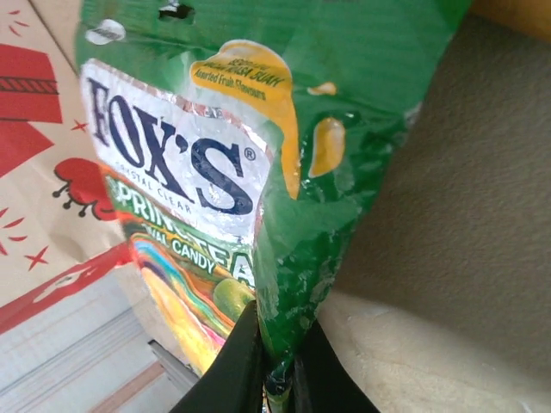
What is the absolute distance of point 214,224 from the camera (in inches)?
3.34

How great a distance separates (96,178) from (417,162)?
162 millimetres

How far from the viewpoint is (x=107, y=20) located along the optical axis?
91mm

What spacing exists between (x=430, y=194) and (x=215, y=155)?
0.04 meters

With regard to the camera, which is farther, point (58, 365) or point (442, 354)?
point (58, 365)

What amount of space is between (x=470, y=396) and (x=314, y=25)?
9.1 cm

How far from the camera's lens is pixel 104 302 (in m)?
0.55

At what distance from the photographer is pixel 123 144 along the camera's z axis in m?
0.10

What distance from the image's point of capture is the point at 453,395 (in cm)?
8.7

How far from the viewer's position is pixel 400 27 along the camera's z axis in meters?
0.05

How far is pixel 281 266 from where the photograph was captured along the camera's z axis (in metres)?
0.06

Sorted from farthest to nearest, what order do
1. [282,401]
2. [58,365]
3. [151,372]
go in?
1. [151,372]
2. [58,365]
3. [282,401]

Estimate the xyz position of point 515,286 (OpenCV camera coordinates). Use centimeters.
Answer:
(4.4, 1.5, 6.2)

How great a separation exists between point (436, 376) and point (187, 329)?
0.09 metres

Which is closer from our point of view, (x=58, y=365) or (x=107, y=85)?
(x=107, y=85)

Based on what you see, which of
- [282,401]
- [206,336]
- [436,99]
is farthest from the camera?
[206,336]

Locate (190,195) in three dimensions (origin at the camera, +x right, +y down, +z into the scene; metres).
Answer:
(-0.021, -0.002, 0.085)

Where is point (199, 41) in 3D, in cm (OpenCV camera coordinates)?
(-1.5, -3.3, 6.9)

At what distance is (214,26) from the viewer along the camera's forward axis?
0.216ft

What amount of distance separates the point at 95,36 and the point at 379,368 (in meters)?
0.13

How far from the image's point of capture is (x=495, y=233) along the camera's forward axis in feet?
0.20

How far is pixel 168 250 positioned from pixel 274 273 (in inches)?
2.38
